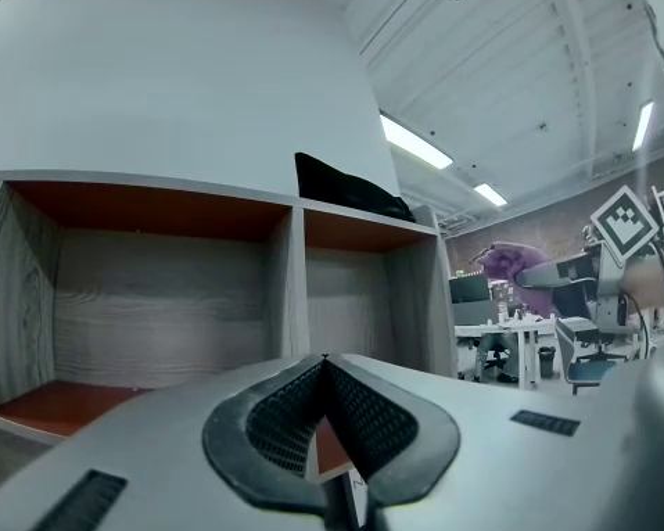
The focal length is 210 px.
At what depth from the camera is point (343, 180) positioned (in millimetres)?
315

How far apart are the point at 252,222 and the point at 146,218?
127 millimetres

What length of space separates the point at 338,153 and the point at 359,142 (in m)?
0.098

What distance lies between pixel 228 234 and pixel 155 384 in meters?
0.222

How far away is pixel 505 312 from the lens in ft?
5.857

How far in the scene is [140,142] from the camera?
0.738 ft

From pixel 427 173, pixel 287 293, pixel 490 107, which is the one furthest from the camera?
pixel 427 173

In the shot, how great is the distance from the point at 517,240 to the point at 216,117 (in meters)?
5.385

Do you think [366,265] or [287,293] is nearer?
[287,293]

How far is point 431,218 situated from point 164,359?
1.500 ft

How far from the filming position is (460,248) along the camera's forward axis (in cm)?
473.6

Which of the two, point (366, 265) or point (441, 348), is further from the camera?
point (366, 265)

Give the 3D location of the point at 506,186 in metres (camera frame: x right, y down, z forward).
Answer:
(3.354, -1.438, 3.172)

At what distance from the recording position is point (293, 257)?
19.4cm

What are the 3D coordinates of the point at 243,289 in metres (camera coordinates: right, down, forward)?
(-0.127, 0.035, 0.286)

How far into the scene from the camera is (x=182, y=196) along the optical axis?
155 mm

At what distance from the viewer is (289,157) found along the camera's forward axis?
36.7cm

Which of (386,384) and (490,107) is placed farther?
(490,107)

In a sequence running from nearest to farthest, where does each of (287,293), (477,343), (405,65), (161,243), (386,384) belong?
(386,384), (287,293), (161,243), (405,65), (477,343)

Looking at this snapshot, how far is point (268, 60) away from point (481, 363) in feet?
9.776

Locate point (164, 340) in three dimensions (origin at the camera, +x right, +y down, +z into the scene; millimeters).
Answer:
(-212, 100, 217)

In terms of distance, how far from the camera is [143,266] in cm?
21.7

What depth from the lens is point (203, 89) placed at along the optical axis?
29.0cm
